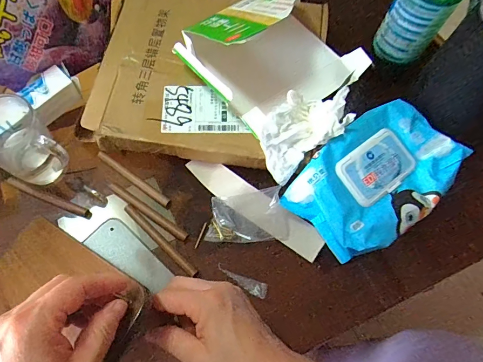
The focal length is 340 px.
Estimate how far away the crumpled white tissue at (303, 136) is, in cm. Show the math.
Edge pixels: (265, 162), (349, 87)
Real size ≈ 13.8 cm
Apparent size = √((349 − 265)² + (162 − 87)²) = 113 px
Depth = focal length × real size ÷ apparent size = 340 × 13.8 ÷ 113 = 41.5 cm
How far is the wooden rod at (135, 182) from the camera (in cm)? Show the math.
Edge pixels: (97, 153), (170, 206)
Real size ≈ 12.3 cm
Apparent size = √((170 − 97)² + (206 − 153)²) = 90 px
Depth = focal length × real size ÷ apparent size = 340 × 12.3 ÷ 90 = 46.5 cm
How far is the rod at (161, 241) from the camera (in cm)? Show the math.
Edge pixels: (126, 205), (196, 277)
Real size ≈ 12.7 cm
Apparent size = √((196 − 126)² + (277 − 205)²) = 100 px
Depth = focal length × real size ÷ apparent size = 340 × 12.7 ÷ 100 = 43.2 cm
